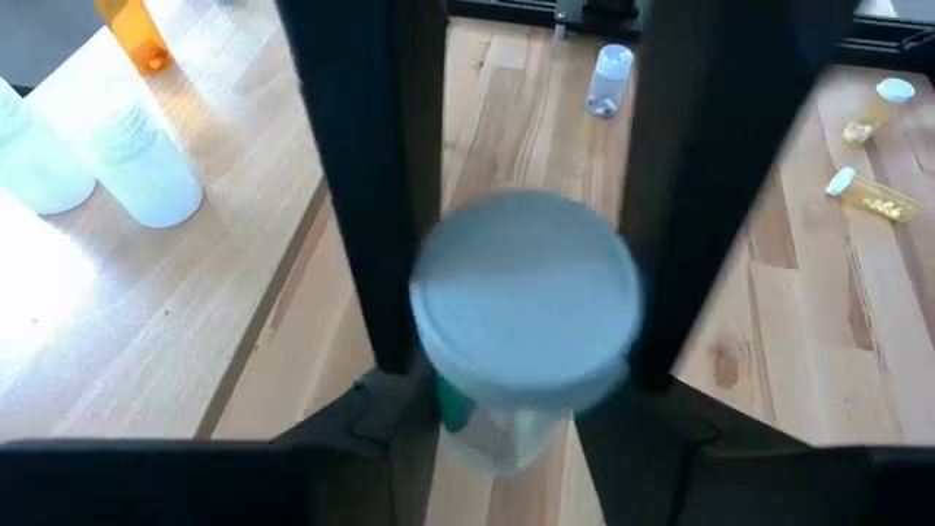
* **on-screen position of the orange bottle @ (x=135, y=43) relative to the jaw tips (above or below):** Above.
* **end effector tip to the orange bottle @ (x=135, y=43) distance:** 31.1cm.
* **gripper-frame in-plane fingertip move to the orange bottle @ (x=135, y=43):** Left by 21.2cm and up by 8.6cm.
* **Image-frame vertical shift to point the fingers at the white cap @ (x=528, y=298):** Up.
